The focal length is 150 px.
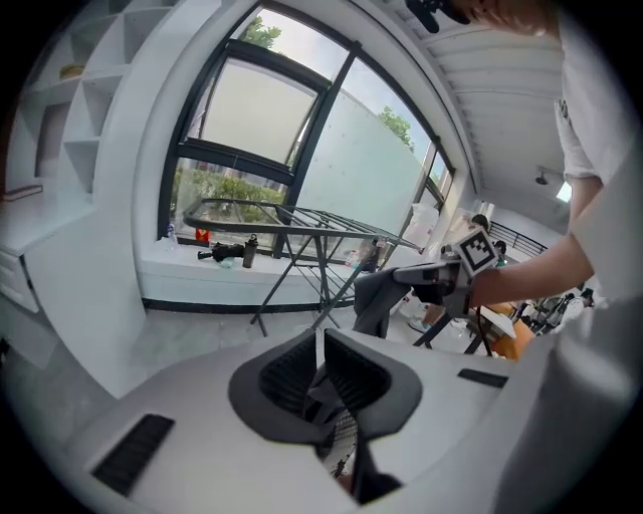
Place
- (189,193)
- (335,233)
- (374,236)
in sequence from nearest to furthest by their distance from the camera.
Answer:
(335,233) < (374,236) < (189,193)

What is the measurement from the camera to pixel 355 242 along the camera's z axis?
177.7cm

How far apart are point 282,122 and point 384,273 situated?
1.39 meters

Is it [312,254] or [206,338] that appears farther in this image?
[312,254]

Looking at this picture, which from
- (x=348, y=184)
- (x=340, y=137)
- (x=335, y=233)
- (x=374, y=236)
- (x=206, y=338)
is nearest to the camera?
(x=335, y=233)

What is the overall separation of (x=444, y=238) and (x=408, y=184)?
112.9 centimetres

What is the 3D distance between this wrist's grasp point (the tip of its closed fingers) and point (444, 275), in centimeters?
23.3

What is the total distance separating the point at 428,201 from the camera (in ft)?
6.78

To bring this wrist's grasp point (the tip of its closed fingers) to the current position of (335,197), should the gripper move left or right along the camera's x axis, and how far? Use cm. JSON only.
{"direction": "right", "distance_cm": 11.0}

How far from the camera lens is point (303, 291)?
1238 millimetres

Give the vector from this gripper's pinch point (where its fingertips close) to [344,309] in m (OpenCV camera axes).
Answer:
(0.225, 0.519, 1.489)

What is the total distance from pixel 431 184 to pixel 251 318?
277.6cm

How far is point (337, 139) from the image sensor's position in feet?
3.70

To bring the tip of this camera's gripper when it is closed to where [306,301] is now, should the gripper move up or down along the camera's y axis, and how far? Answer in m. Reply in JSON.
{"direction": "down", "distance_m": 0.338}

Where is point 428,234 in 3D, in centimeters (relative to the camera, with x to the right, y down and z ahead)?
(108.0, -23.6, 136.1)

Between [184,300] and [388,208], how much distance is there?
7.177 ft

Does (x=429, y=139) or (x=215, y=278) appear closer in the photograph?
(x=215, y=278)

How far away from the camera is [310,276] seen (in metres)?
1.21

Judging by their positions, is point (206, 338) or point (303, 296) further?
point (303, 296)

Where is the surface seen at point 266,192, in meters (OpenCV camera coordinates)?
(-0.453, -0.530, 1.134)

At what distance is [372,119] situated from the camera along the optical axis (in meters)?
1.15

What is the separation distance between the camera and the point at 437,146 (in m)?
1.54

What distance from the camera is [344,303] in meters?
1.64

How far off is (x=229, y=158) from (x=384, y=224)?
1.77 metres

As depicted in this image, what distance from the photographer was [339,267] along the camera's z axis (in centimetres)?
161.7

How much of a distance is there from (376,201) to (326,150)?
808 millimetres

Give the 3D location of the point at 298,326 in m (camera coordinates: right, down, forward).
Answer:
(-0.193, 0.565, 1.162)
